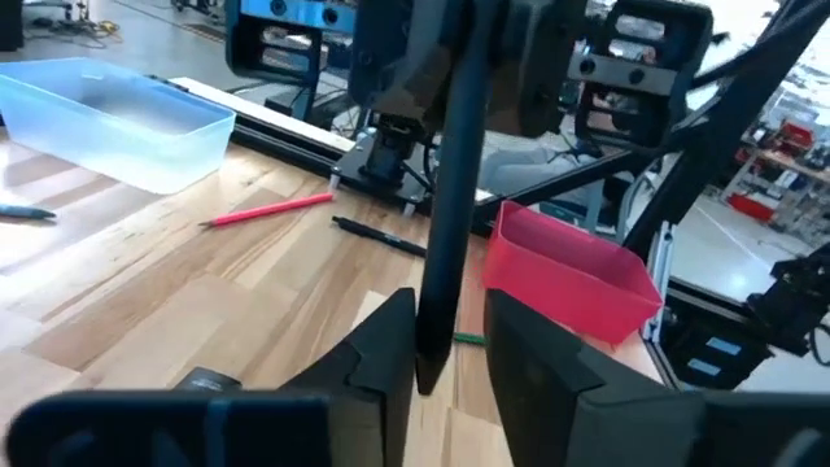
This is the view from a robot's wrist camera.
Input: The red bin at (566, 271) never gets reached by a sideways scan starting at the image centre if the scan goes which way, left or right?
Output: left
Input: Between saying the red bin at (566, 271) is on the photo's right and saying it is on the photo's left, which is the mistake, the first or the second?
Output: the second
